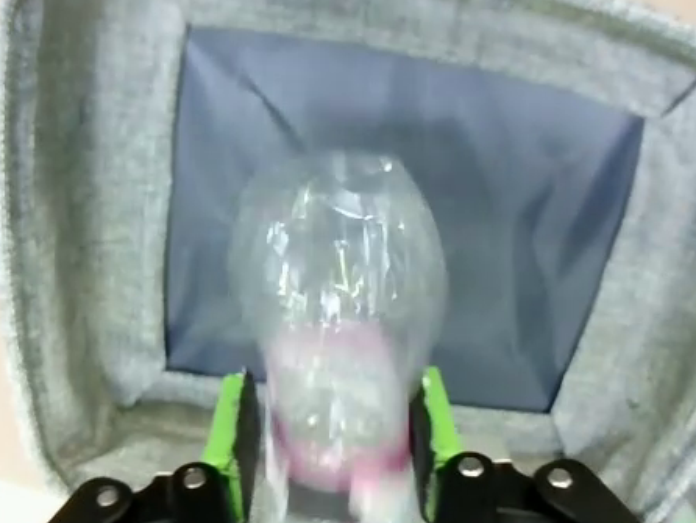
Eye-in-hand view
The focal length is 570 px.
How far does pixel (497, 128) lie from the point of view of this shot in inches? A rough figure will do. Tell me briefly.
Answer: Approximately 9 in.
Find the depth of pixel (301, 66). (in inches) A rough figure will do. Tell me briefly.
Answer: Approximately 8 in.
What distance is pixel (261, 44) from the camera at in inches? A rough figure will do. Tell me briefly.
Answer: Roughly 8 in from the viewpoint.
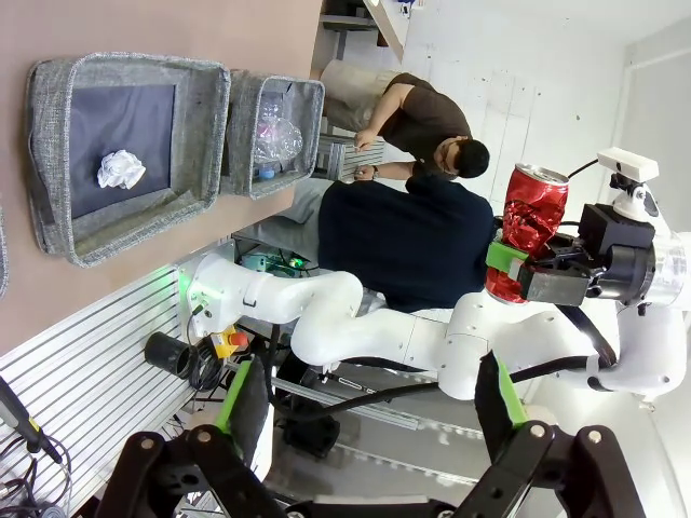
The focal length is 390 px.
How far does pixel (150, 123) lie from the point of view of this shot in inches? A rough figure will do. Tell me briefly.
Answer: Approximately 19 in.
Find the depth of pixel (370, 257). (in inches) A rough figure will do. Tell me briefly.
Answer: Approximately 50 in.
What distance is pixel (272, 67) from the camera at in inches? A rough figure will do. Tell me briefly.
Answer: Roughly 29 in from the viewpoint.
